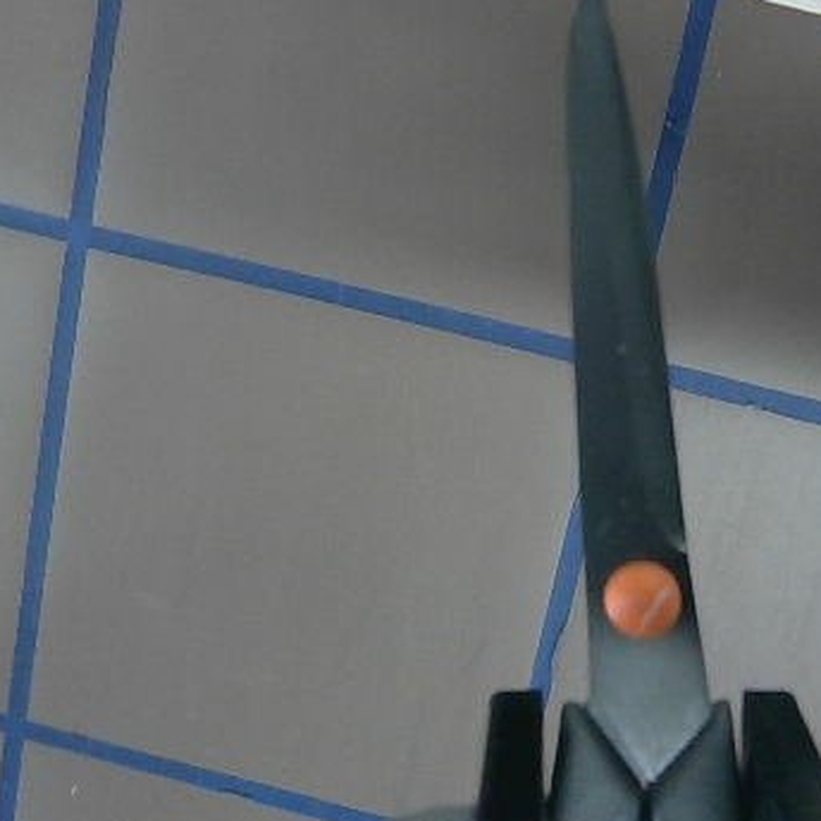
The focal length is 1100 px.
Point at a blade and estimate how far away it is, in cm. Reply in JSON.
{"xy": [647, 681], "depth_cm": 14.3}
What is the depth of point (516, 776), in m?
0.13
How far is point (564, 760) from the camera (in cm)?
14.0
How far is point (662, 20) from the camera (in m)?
0.44
